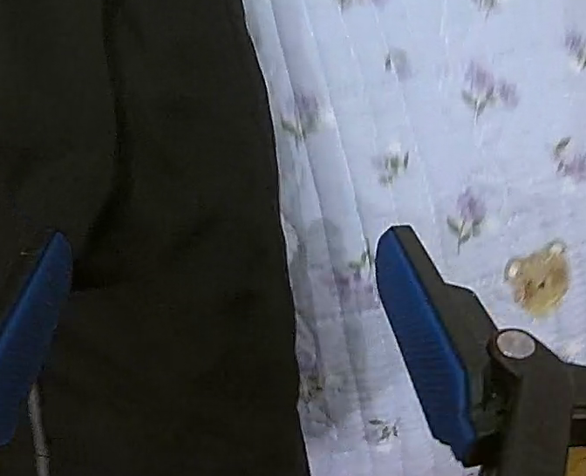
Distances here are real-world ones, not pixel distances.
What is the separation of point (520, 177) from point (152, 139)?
114 millimetres

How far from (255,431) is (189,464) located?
0.022m

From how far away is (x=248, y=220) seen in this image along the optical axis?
0.150 m

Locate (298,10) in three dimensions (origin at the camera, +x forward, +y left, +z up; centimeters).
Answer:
(16.3, -0.3, 7.3)

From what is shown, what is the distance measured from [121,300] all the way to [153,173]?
0.128 feet

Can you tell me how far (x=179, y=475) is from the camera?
0.146 m

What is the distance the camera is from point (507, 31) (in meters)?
0.155

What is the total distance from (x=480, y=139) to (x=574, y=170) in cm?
3.4

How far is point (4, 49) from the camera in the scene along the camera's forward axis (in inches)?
6.22

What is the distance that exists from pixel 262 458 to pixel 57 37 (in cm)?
15.1

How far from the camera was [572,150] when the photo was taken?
0.500ft

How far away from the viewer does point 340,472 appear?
6.53 inches

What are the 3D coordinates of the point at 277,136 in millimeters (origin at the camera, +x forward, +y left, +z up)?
(162, 5, 31)

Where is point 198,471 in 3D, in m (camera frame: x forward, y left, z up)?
(0.146, 0.025, -0.070)

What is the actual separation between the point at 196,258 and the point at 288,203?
0.032m

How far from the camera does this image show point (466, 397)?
0.077 meters

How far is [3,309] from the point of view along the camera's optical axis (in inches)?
3.24

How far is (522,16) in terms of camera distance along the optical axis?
0.155 m
